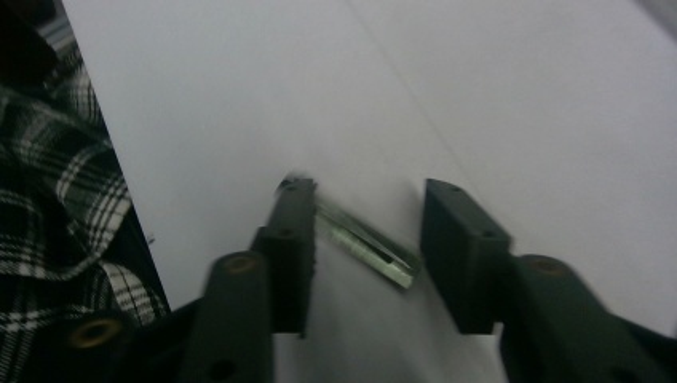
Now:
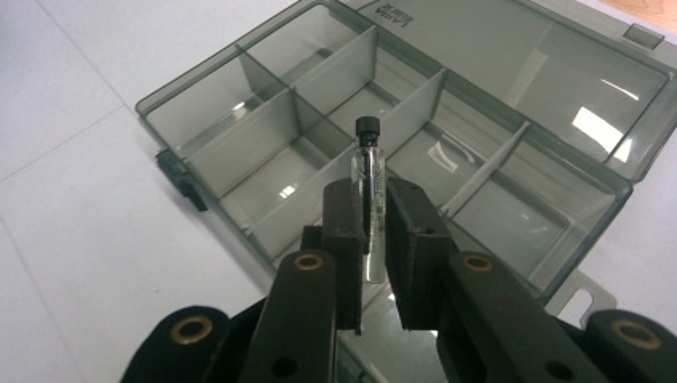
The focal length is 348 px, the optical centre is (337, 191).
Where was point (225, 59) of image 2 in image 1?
out of view
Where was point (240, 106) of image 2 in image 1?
out of view
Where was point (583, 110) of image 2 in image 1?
out of view
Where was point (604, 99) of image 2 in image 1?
out of view
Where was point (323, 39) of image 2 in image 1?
out of view
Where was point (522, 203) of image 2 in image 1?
out of view
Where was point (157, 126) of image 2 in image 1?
out of view
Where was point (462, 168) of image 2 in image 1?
out of view
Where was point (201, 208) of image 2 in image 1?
out of view
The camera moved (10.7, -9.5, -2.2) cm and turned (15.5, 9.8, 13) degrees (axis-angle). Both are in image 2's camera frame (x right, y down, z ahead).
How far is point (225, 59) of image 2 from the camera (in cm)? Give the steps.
Match in image 1: out of view, so can't triangulate
Depth: about 19.3 cm
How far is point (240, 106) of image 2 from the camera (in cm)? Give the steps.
Match in image 1: out of view, so can't triangulate
Depth: about 22.3 cm
